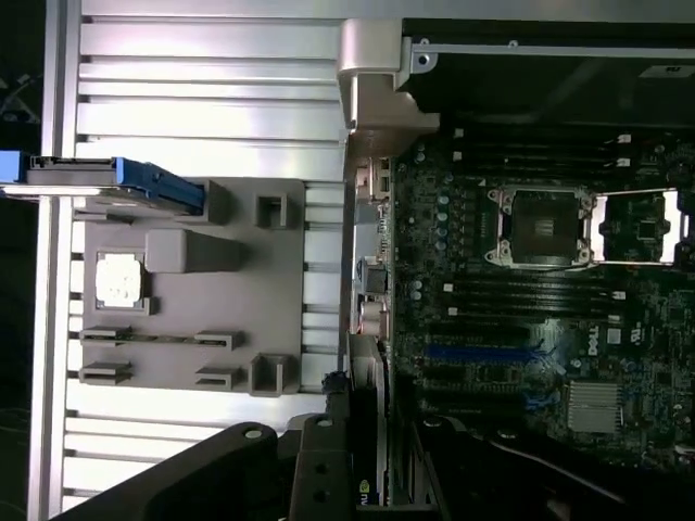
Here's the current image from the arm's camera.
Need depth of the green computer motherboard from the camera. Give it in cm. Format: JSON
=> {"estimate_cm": 38.3}
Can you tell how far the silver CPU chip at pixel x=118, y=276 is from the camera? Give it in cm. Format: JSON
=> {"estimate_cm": 40.4}
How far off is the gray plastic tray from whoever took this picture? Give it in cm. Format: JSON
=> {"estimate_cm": 41.5}
